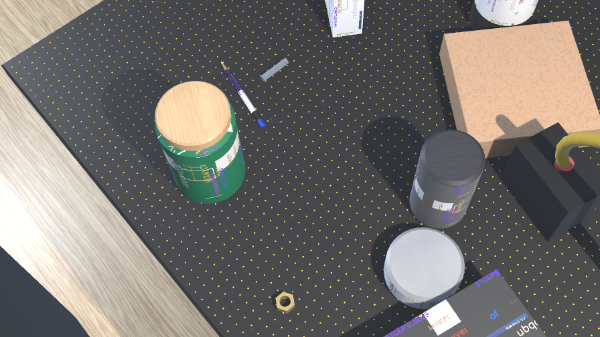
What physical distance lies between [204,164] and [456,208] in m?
0.28

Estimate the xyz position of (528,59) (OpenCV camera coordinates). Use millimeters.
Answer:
(276, -132, 932)

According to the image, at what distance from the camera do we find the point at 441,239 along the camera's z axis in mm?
842

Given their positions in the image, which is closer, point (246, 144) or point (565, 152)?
point (565, 152)

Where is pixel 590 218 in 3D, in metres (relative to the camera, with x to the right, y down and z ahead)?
(0.333, 0.058, 0.886)

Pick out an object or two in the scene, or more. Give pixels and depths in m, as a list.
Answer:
- can (423,267): 0.829 m
- nut (282,297): 0.847 m

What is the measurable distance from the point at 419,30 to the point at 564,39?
0.596 ft

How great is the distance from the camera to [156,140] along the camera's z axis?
94.7 cm

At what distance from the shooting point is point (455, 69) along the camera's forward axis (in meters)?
0.93

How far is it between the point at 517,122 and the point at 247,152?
32.0cm

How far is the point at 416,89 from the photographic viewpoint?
0.97 m

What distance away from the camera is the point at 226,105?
798 millimetres

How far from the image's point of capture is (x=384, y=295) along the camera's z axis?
33.56 inches

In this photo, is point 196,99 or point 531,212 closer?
point 196,99

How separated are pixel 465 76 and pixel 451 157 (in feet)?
0.56

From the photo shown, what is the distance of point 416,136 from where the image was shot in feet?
3.08

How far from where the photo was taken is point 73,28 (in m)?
1.03

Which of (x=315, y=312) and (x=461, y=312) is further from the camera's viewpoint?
(x=315, y=312)
